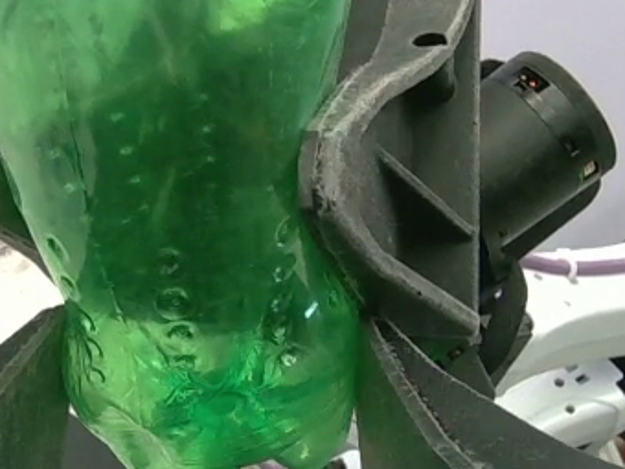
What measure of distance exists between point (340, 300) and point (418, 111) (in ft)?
0.22

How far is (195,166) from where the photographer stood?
9.9 centimetres

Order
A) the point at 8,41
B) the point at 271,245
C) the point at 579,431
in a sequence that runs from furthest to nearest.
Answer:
the point at 579,431, the point at 271,245, the point at 8,41

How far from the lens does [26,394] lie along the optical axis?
107 mm

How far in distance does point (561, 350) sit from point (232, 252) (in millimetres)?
303

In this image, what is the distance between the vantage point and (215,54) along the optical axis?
91mm

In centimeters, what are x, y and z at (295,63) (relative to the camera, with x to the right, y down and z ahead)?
(-0.3, -2.3, 9.7)

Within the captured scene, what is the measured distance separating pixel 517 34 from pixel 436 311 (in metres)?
0.55

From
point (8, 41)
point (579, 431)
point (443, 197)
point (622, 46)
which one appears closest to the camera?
point (8, 41)

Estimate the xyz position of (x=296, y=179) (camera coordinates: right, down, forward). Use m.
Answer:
(-0.003, -0.008, 0.108)

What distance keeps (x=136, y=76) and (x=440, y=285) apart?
93 mm

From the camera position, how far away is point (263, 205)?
10.6 centimetres

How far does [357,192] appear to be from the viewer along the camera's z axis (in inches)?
4.93

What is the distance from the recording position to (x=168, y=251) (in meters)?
0.11

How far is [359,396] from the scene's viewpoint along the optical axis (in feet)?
0.43

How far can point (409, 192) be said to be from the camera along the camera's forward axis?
5.95 inches

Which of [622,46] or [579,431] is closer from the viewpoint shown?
[579,431]

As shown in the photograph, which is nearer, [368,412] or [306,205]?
[306,205]

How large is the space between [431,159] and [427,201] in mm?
23

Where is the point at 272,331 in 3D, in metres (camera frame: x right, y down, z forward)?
(-0.007, 0.016, 0.119)

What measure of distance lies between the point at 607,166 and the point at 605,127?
0.049 feet

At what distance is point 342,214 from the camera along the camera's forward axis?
0.10 meters
